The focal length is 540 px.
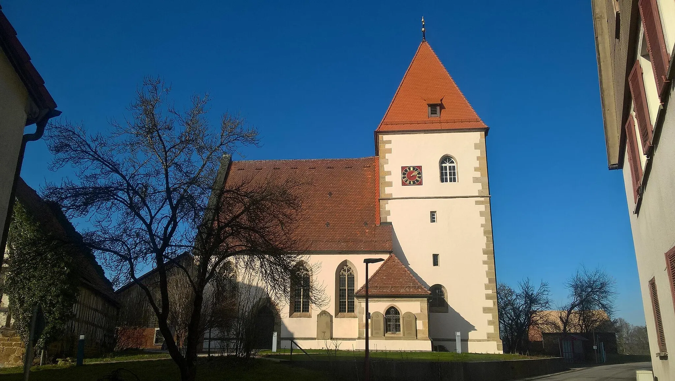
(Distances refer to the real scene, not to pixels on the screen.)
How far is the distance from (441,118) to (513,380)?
550 inches

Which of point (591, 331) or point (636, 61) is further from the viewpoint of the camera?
point (591, 331)

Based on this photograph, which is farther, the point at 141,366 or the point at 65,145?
the point at 141,366

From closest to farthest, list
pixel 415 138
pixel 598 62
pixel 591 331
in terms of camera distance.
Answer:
pixel 598 62, pixel 415 138, pixel 591 331

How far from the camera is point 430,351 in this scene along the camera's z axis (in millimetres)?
22688

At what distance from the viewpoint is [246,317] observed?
17.0 meters

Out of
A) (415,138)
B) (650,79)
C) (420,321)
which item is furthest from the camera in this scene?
(415,138)

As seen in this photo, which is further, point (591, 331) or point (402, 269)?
point (591, 331)

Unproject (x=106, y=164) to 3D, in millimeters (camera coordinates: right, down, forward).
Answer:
(-5248, -599, 12242)

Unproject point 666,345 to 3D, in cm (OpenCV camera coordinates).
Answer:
(523, 246, 858)

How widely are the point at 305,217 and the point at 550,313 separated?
41.5 meters

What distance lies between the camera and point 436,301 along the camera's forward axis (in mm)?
25609

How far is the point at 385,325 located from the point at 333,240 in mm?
5190

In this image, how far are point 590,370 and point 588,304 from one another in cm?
2399

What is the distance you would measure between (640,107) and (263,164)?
82.9ft

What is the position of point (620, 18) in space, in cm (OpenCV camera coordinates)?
(472, -287, 900)

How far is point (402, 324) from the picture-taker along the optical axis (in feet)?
77.7

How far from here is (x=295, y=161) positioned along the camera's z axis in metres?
31.6

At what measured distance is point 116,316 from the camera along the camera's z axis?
86.2 ft

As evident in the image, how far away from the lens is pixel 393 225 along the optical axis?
27.0m

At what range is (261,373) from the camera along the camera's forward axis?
15.5m

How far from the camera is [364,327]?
24406 millimetres

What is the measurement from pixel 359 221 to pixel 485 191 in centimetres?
649
